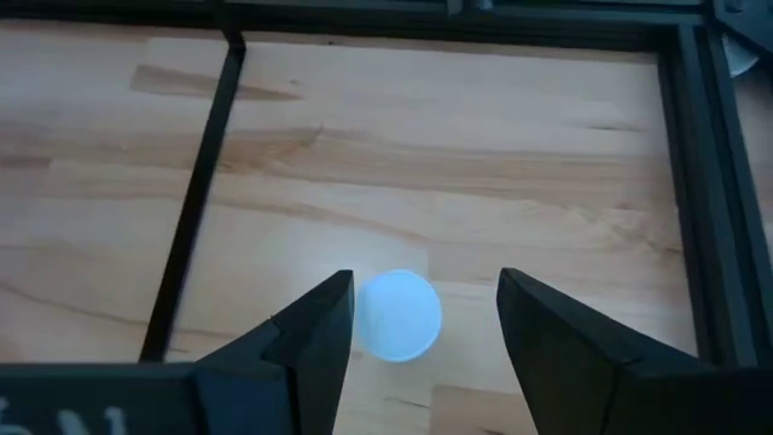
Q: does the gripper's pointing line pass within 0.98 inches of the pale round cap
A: yes
